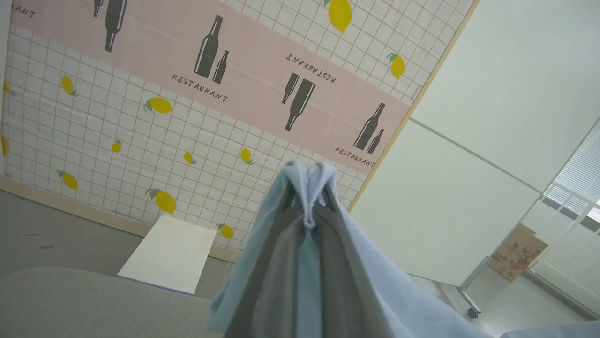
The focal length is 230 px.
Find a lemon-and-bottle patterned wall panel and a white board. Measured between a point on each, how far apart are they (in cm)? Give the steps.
Lemon-and-bottle patterned wall panel: at (187, 117), depth ≈ 75.0 cm
White board: at (168, 253), depth ≈ 75.0 cm
Offset across the image ≈ 45.8 cm
Depth offset = 75.0 − 75.0 = 0.0 cm
Distance = √(offset across the image² + depth offset²) = √(45.8² + 0.0²) = 45.8 cm
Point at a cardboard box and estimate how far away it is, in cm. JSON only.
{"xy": [515, 251], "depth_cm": 227.4}
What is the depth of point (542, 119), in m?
1.140
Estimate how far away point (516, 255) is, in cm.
227.0
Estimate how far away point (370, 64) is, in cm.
75.9
